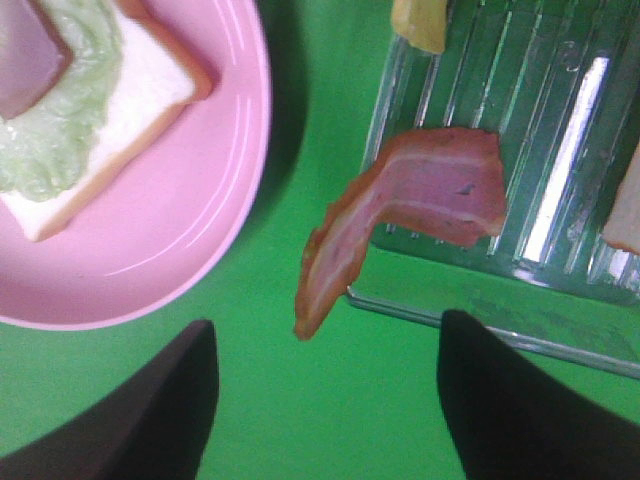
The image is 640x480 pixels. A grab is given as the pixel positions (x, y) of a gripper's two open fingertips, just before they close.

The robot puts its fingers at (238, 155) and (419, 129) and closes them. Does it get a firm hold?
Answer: No

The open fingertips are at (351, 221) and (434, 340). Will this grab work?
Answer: No

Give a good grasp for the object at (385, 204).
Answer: [[283, 243], [564, 201]]

